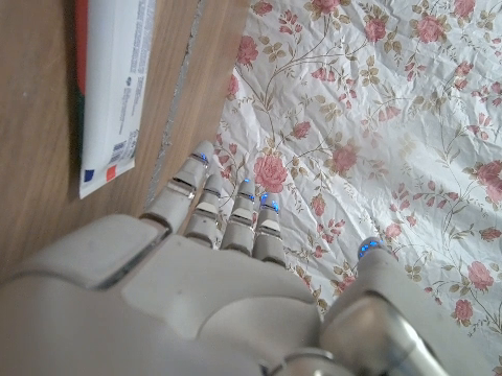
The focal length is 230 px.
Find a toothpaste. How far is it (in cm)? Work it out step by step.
Location: (114, 21)
Edges: (80, 99), (142, 99)
Size in the image = 142 − 80 = 62 px
Actual size ≈ 3.4 cm
Depth = focal length × actual size ÷ size in the image = 230 × 3.4 ÷ 62 = 12.6 cm
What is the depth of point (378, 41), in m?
0.53
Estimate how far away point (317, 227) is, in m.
0.53
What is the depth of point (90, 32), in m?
0.11
